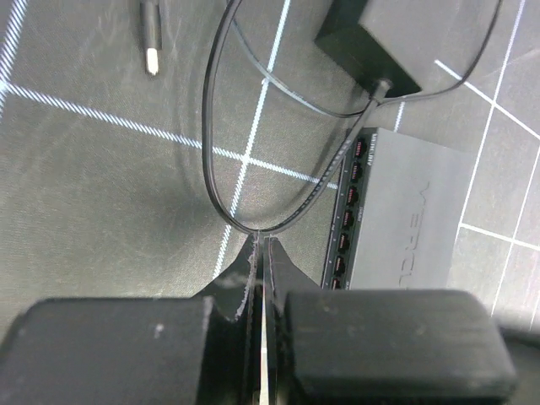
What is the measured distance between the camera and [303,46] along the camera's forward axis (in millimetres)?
182

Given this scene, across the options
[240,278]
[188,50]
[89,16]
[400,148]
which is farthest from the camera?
[400,148]

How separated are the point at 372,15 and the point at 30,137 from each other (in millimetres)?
158

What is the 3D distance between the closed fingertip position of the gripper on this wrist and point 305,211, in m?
0.045

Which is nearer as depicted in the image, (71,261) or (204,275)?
(71,261)

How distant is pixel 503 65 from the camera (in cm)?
28.0

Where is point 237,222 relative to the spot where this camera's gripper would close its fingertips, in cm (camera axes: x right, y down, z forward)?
(-1.4, -0.9, 2.4)

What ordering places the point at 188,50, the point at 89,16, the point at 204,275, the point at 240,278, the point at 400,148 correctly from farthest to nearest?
the point at 400,148, the point at 204,275, the point at 188,50, the point at 89,16, the point at 240,278

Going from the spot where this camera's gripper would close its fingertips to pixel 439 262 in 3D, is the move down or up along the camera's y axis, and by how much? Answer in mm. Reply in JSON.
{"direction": "down", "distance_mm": 25}

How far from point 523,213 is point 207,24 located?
1.177 ft

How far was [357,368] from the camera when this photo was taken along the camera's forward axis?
30 mm

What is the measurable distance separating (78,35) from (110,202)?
6.9 cm

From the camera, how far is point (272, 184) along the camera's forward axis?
186mm

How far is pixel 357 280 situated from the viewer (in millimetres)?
199

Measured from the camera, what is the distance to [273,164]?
184 mm

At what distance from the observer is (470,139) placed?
27.3 cm

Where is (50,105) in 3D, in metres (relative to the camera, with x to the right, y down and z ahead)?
(-0.087, -0.039, 0.130)

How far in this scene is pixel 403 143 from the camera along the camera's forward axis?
0.652 ft

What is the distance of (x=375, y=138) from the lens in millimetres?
187

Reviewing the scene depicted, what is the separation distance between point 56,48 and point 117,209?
2.68 inches

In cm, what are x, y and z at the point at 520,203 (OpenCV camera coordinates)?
(25.4, -0.1, 33.4)

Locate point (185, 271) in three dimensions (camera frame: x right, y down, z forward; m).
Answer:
(-0.044, 0.034, 0.168)

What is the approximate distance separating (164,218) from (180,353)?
0.442ft

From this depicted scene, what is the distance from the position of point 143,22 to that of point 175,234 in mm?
94

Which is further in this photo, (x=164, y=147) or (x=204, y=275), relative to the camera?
(x=204, y=275)

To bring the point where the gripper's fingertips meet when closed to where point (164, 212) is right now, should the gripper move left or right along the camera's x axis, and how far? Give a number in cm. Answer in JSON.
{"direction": "left", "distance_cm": 4.7}

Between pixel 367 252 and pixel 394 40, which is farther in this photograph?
pixel 367 252
